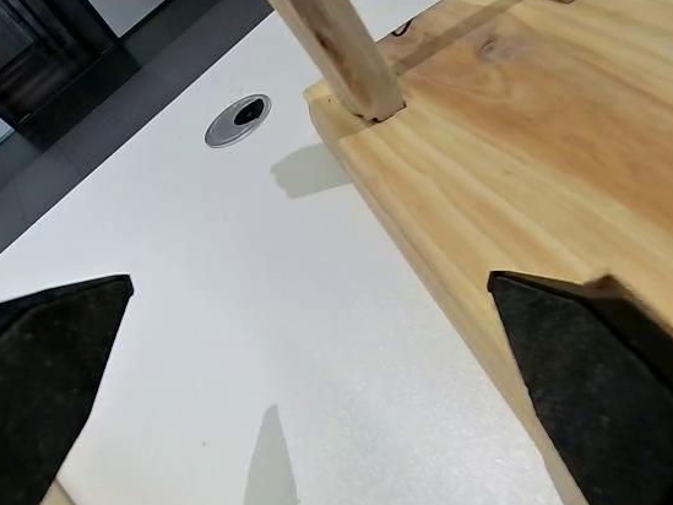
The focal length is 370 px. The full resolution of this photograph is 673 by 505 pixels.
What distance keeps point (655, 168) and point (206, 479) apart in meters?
0.191

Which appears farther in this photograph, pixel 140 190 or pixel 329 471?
pixel 140 190

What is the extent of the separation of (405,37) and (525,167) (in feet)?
0.443

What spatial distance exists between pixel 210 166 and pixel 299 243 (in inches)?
5.69

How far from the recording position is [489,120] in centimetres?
16.5

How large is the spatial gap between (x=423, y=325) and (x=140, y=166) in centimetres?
32.8

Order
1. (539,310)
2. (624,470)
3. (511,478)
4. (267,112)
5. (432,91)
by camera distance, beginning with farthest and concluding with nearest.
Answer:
(267,112) > (432,91) > (511,478) > (539,310) > (624,470)

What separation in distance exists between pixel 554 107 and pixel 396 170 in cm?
6.8

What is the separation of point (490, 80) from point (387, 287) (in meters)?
0.111

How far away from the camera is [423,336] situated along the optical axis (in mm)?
136

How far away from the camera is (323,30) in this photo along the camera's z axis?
158 mm

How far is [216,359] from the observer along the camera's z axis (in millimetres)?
172

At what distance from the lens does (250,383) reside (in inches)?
6.14

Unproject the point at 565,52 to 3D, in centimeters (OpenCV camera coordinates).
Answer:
(10.4, -9.0, 17.6)

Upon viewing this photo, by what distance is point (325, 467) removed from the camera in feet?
0.398

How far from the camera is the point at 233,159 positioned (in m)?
0.290

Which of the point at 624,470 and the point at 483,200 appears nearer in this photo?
the point at 624,470

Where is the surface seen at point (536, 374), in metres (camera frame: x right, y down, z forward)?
(0.042, 0.026, 0.077)

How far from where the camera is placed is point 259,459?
132 millimetres

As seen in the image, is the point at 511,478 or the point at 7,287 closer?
the point at 511,478

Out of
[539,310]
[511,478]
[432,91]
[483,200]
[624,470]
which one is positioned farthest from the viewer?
[432,91]

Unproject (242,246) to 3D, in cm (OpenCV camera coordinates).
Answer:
(-5.6, -0.3, 21.8)

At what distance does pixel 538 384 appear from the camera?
7.6 centimetres
